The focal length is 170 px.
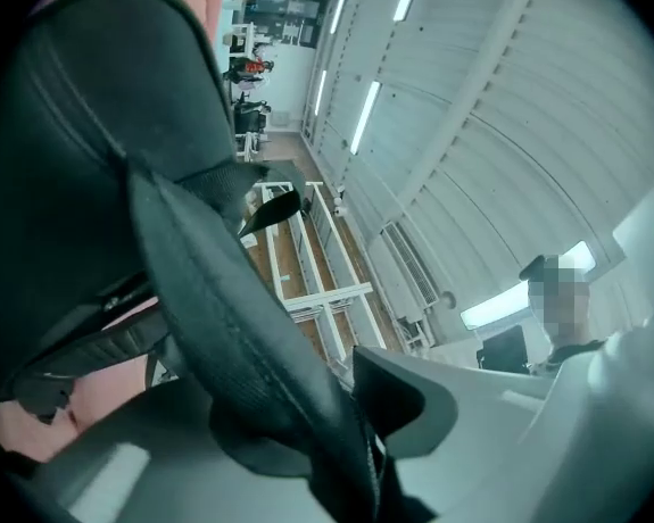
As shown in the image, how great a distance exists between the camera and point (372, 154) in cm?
279.8

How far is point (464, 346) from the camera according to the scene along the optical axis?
147.8cm

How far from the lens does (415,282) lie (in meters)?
2.012

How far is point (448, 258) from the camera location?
1826 mm

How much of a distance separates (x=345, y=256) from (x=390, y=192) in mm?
1209

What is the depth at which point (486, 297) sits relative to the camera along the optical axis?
140.8 cm

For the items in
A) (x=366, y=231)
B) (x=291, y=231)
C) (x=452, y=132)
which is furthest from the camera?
(x=366, y=231)

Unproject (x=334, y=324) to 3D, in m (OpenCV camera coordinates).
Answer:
(0.075, 0.607, 1.585)

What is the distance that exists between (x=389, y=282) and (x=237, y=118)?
4.575 metres

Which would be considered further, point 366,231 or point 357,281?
point 366,231

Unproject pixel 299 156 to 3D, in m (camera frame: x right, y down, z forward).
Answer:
(-0.735, -2.821, 4.152)

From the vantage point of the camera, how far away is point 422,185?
1992 mm

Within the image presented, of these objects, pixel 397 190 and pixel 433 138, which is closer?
pixel 433 138

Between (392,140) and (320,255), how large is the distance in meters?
2.199

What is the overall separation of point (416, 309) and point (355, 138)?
2.854 meters

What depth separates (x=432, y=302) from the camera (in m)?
1.832

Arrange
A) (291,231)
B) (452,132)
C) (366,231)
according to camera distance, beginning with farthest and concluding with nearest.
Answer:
(366,231) → (291,231) → (452,132)

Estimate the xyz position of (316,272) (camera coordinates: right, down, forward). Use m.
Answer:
(-0.112, 0.118, 1.856)

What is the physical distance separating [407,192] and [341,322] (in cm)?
197.4

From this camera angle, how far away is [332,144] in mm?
4067

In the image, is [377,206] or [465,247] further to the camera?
[377,206]

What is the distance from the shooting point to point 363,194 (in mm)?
3320

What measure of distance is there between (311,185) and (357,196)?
117.4cm
